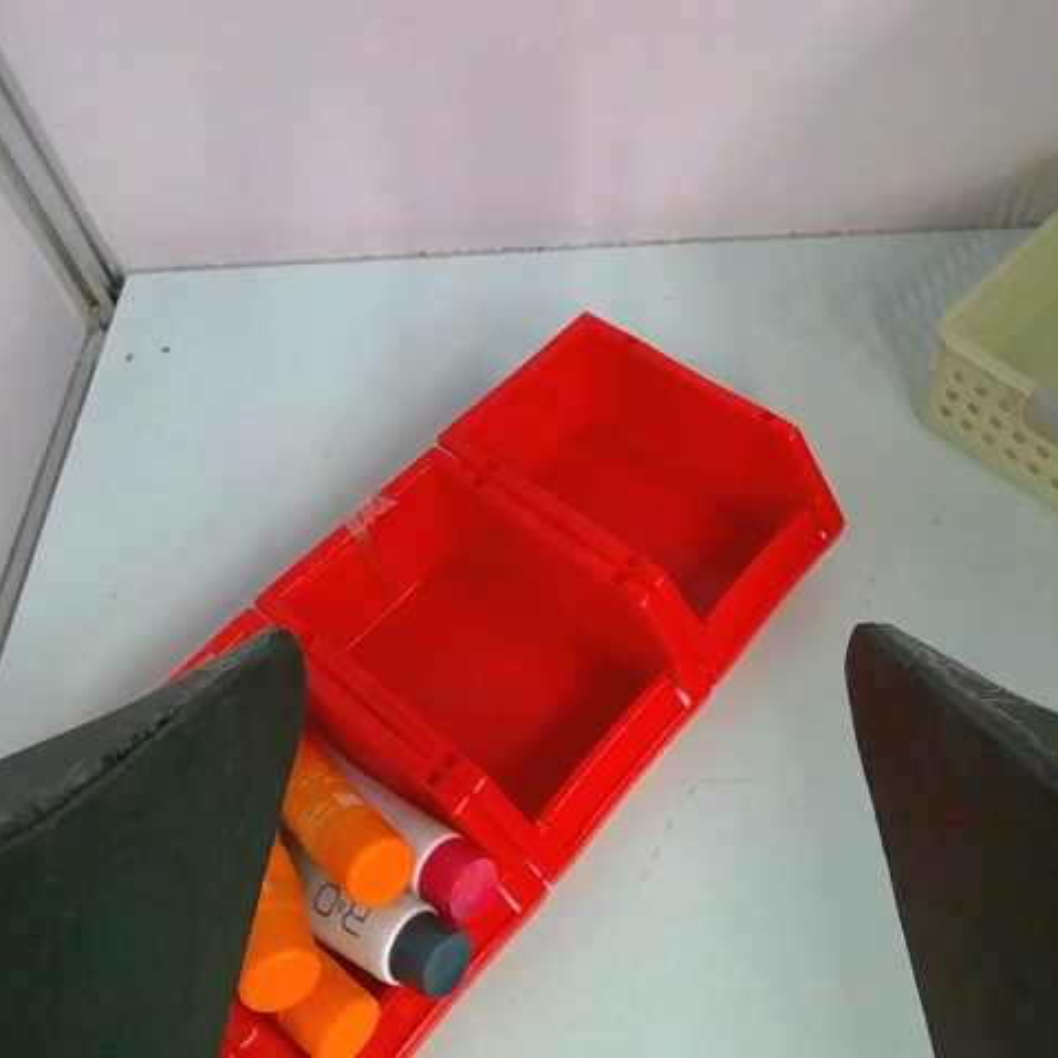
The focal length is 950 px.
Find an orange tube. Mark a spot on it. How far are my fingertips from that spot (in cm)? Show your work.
Where the fingertips would meet: at (572, 652), depth ≈ 14.9 cm
Orange tube: at (351, 843), depth ≈ 35.8 cm
Forward = object depth - fingertip depth = 35.8 - 14.9 = 20.9 cm
Right of the fingertips ≈ -8.6 cm
Down from the fingertips ≈ 9.9 cm
Total distance = √(forward² + right² + down²) = √(20.9² + (-8.6)² + 9.9²) = 24.7 cm
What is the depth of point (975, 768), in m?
0.100
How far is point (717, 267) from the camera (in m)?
0.670
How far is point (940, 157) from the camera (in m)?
0.649
